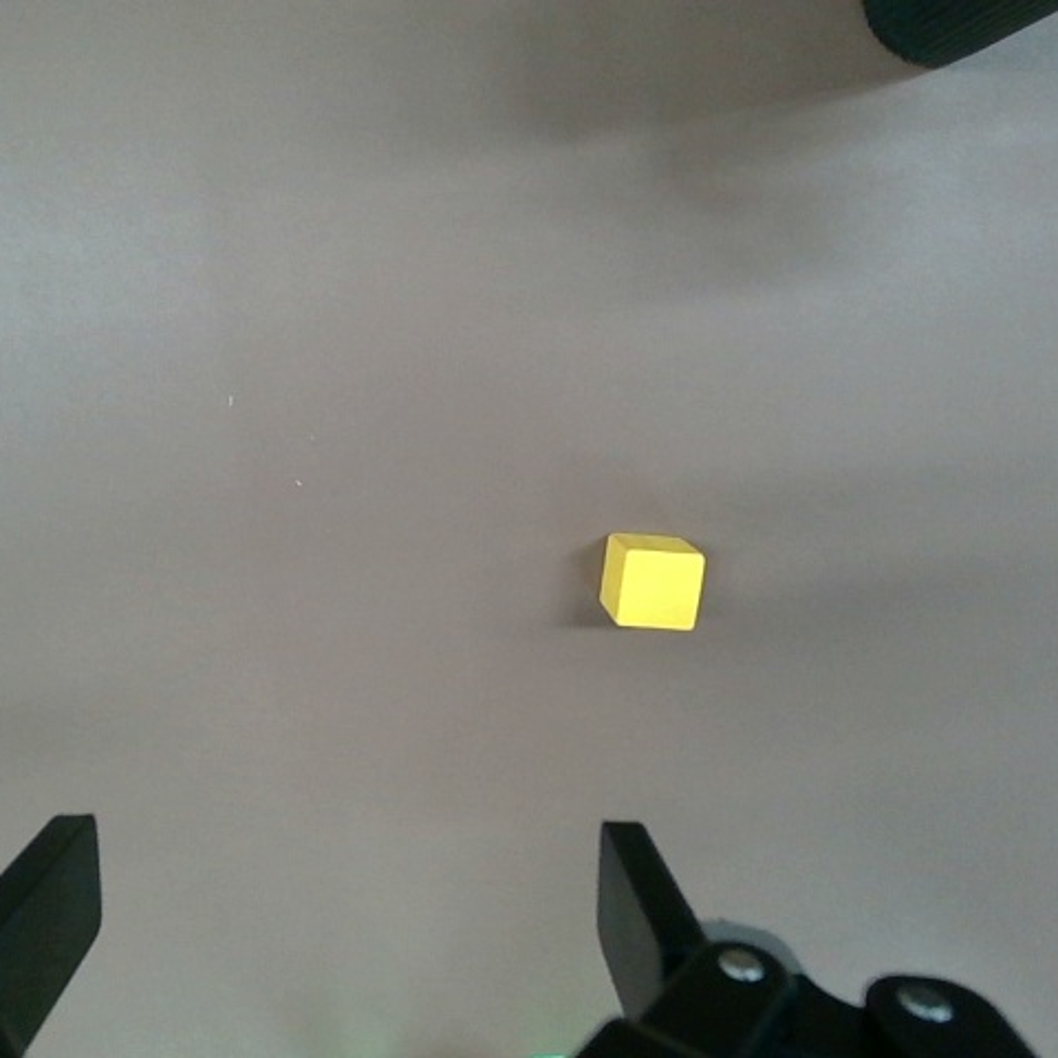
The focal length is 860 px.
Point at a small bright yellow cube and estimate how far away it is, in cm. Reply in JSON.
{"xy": [651, 589], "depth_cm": 50.9}
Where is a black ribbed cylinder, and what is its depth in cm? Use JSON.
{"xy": [924, 34], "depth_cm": 45.7}
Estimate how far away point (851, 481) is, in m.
0.55
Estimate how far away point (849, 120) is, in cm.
50.3
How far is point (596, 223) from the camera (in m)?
0.52
